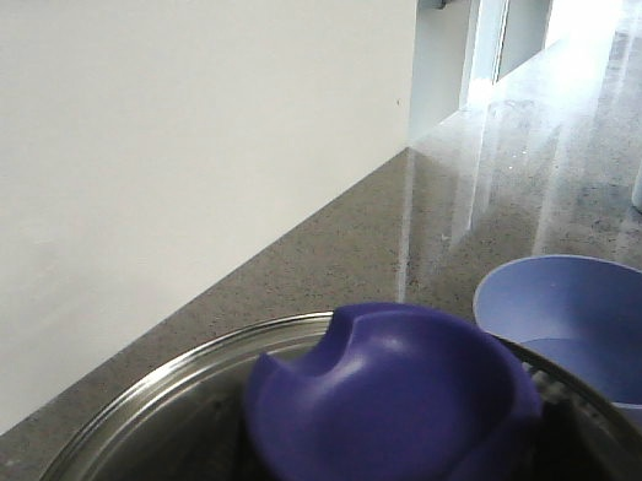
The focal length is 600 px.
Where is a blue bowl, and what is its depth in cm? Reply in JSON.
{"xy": [399, 423], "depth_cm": 11.8}
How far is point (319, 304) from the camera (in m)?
0.469
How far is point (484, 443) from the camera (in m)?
0.108
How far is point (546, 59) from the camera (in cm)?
119.2
